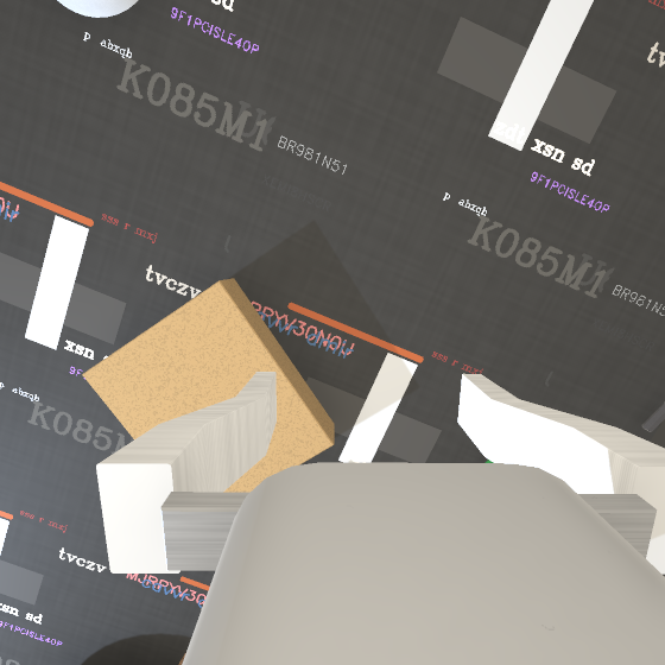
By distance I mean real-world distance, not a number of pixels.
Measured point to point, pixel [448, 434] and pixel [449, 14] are 31.7 cm apart.
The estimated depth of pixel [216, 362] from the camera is 26.4 cm.
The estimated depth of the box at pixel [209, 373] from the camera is 26.6 cm.
